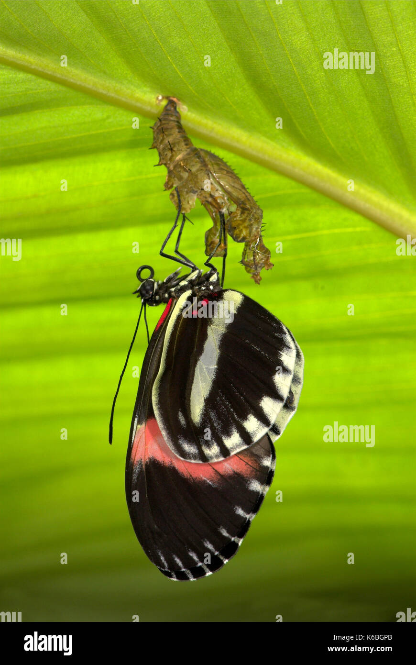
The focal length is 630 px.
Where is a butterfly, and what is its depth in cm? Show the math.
Location: (206, 421)
Edge pixels: (185, 578), (216, 272)
Span in the image = √((216 − 185)² + (578 − 272)²) = 308 px
True span ≈ 3.9 cm
Distance = focal length × true span ÷ span in the image = 630 × 3.9 ÷ 308 = 8.0 cm
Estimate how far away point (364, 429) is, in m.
0.095
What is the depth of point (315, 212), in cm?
9.1
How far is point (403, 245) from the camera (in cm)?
8.9
